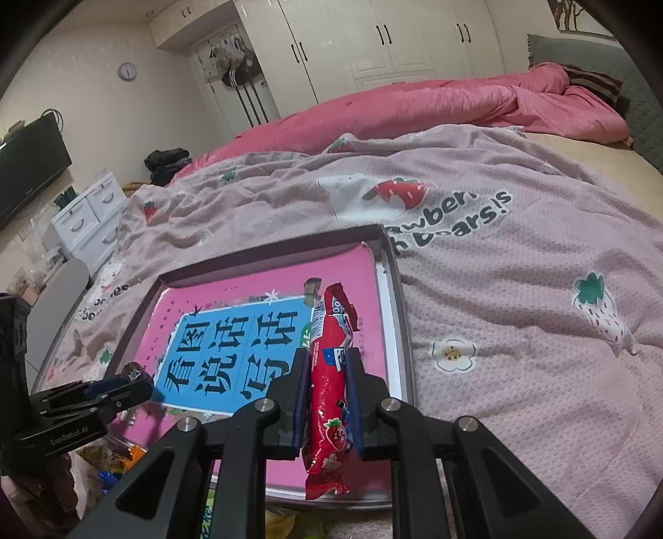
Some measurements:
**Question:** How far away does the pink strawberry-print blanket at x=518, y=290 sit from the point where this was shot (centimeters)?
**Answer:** 15.6

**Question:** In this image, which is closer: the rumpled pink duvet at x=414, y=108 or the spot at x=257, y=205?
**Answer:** spot at x=257, y=205

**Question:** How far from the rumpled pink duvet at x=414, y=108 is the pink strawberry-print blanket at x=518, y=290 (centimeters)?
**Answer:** 56.8

